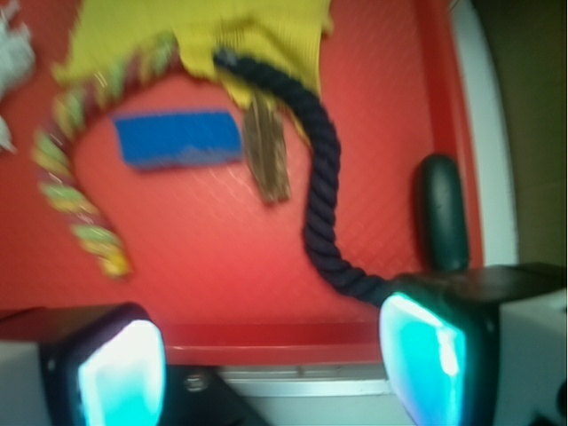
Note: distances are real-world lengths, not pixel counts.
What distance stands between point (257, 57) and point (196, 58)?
1.46 inches

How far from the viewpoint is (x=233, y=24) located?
0.564 ft

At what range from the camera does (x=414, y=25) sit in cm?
19.3

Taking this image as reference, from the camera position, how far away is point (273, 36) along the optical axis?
6.77 inches

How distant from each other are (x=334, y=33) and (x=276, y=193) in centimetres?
11.9

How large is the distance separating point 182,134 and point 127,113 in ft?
0.16

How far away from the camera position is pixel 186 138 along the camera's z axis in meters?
0.16

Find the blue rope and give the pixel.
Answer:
[321, 191]

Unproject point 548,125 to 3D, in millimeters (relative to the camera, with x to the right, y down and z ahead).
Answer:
(168, -55, 158)

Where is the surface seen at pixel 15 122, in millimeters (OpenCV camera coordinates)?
(-168, -63, 177)

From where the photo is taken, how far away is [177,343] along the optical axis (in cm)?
15.2

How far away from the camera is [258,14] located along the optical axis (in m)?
0.17

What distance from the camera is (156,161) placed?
16.4 centimetres

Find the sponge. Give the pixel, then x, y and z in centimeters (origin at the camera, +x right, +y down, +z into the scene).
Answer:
(177, 139), at (-5.1, -4.3, 16.2)

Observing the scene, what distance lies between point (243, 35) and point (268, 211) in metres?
0.11

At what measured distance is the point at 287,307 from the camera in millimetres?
171

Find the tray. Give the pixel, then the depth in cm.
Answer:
[223,294], 17.0 cm
